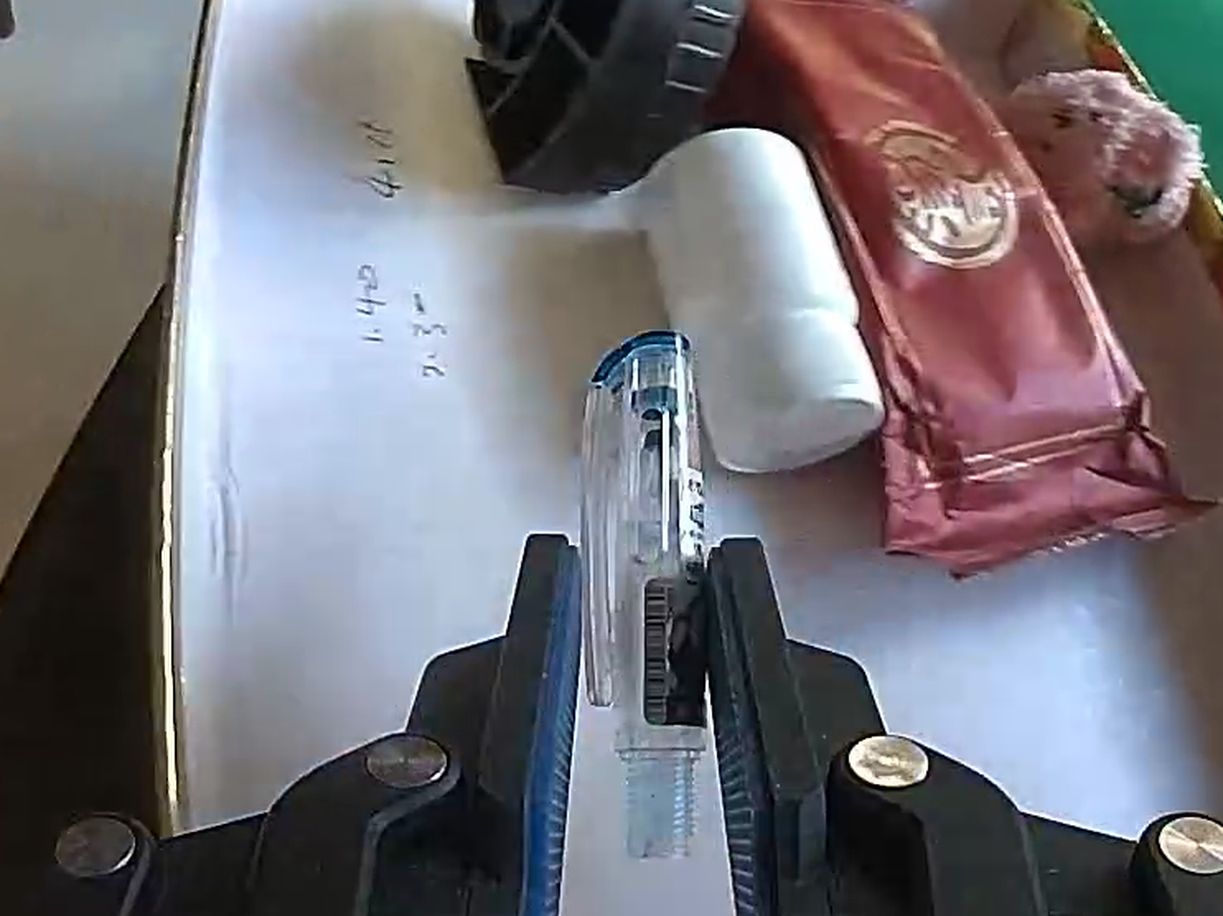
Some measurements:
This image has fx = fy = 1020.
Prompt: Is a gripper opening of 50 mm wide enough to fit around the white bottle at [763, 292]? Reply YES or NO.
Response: YES.

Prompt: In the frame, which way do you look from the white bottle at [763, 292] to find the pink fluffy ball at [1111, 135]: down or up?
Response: Up.

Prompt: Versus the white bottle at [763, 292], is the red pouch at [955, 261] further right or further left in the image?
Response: Right.

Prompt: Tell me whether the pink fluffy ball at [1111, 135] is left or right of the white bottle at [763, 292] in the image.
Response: Right.

